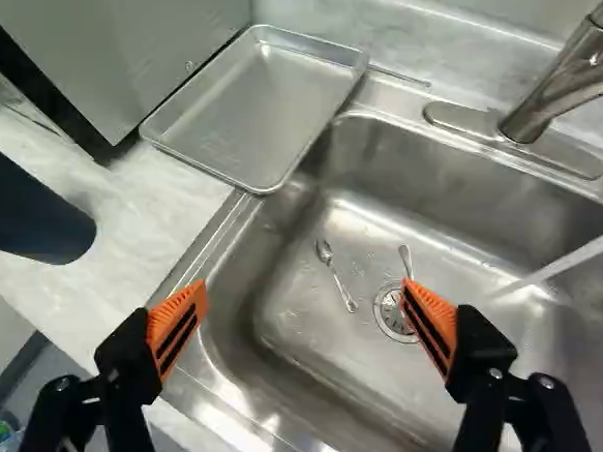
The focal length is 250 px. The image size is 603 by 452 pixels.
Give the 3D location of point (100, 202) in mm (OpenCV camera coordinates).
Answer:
(-268, -32, 326)

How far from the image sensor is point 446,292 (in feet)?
1.542

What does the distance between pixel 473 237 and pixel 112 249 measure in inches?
22.58

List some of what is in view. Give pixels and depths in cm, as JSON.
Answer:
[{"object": "circular drain", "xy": [393, 314], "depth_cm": 46.6}, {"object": "tray", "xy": [263, 106], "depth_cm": 39.6}]

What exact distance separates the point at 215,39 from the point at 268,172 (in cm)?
25.5

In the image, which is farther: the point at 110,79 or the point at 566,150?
the point at 566,150

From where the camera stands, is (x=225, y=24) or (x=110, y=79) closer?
(x=110, y=79)

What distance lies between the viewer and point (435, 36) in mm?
371

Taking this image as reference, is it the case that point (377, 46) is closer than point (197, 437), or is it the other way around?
point (197, 437)

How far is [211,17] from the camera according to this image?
37.2cm

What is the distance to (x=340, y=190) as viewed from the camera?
51.5 cm

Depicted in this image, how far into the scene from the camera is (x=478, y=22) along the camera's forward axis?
0.340 meters

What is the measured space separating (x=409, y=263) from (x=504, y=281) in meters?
0.175

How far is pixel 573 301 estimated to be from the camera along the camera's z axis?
1.348 feet

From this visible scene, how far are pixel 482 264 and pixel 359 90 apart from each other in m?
0.398

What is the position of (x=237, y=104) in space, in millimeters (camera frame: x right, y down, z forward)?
(-104, -195, 398)

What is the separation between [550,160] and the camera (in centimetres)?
33.6

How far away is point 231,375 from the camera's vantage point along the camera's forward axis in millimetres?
242
